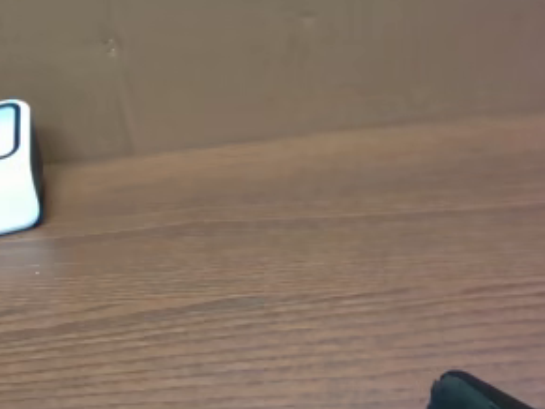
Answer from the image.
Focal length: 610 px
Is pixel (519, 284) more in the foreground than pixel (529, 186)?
Yep

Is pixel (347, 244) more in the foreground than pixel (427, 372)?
Nope

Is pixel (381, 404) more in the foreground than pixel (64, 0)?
Yep

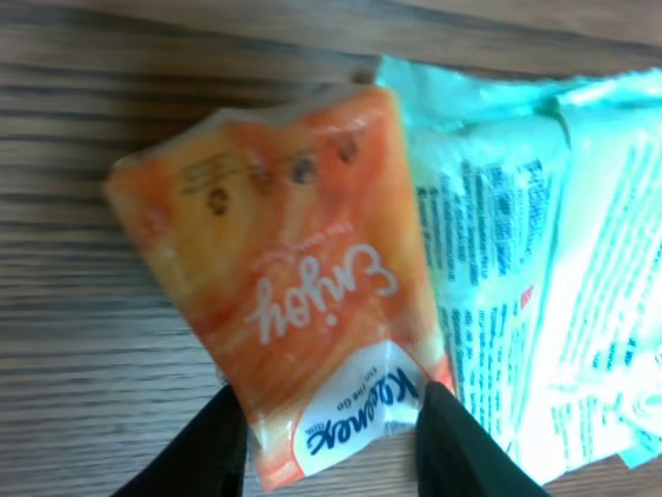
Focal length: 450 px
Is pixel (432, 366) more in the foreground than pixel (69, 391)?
Yep

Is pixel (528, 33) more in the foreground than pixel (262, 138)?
Nope

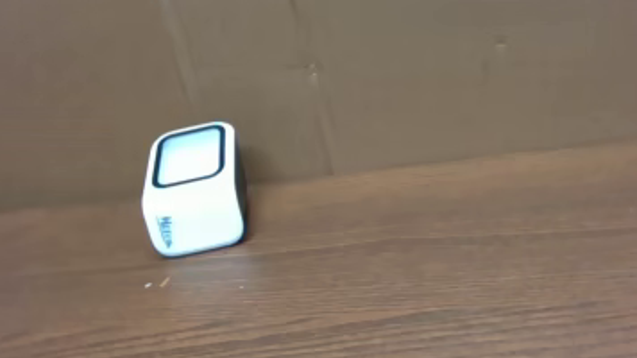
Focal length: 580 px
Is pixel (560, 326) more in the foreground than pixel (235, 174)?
Yep

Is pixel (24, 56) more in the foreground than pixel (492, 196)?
Nope

